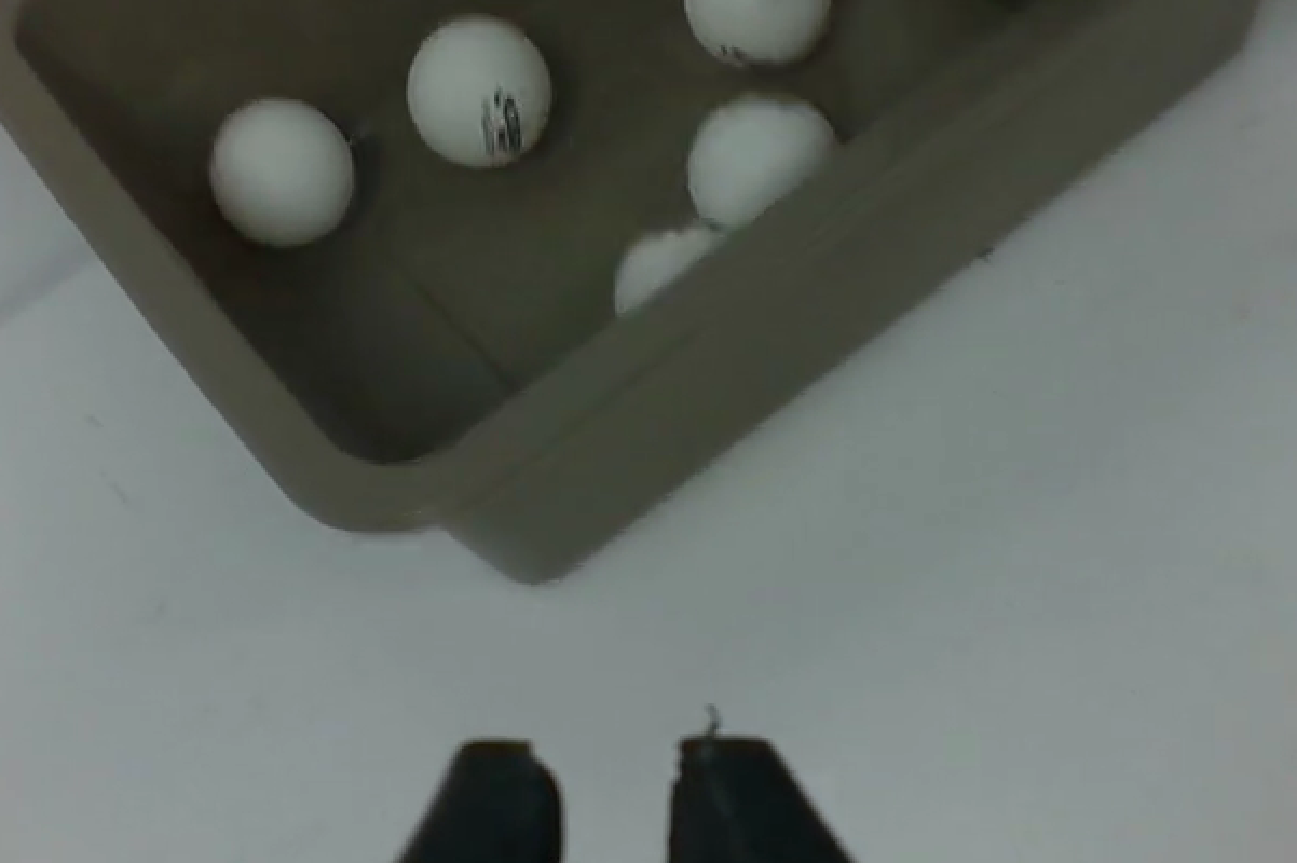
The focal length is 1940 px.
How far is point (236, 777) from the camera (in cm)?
46.4
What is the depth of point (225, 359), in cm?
41.8
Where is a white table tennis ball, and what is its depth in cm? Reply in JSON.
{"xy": [478, 80], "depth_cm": 53.0}
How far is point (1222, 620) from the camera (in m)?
0.420
